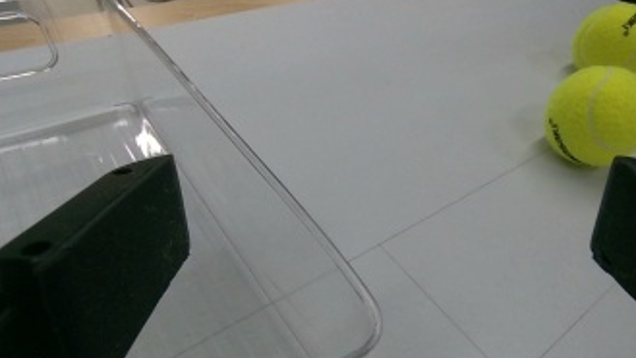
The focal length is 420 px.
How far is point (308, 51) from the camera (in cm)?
36.1
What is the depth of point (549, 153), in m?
0.301
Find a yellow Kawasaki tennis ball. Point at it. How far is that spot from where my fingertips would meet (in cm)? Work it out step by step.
Where the fingertips would meet: at (381, 188), depth ~ 10.8 cm
Yellow Kawasaki tennis ball: at (600, 113), depth ~ 25.4 cm
Forward = object depth - fingertip depth = 25.4 - 10.8 = 14.6 cm
Right of the fingertips ~ 14.0 cm
Down from the fingertips ~ -5.2 cm
Straight-line distance = sqrt(forward**2 + right**2 + down**2) = sqrt(14.6**2 + 14.0**2 + (-5.2)**2) = 20.9 cm
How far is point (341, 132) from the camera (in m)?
0.285
